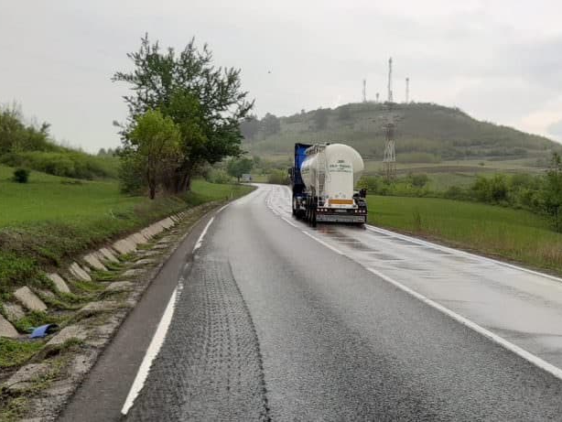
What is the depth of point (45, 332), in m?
7.98
